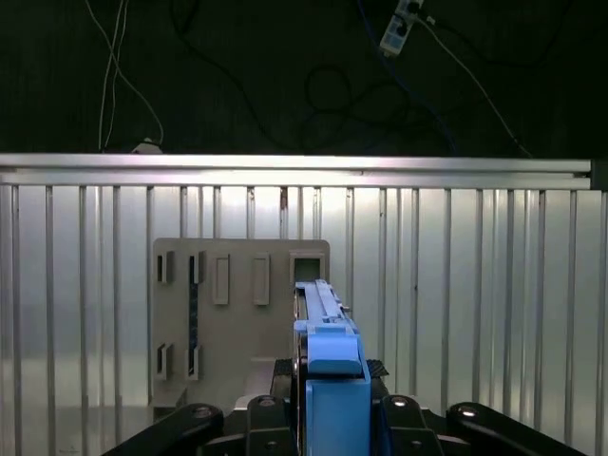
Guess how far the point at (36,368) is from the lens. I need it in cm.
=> Roughly 44.9 centimeters.
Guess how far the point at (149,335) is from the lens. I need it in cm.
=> Roughly 45.3 centimeters.
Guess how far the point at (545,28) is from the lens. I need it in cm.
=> Roughly 131.7 centimeters.
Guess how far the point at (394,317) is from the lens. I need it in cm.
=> Roughly 46.2 centimeters.
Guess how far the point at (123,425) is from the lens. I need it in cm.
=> Roughly 45.4 centimeters.
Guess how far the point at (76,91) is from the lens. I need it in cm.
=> Roughly 127.2 centimeters.
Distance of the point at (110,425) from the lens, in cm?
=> 45.4 centimeters.
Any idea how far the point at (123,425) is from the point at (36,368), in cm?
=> Close to 12.5 centimeters.
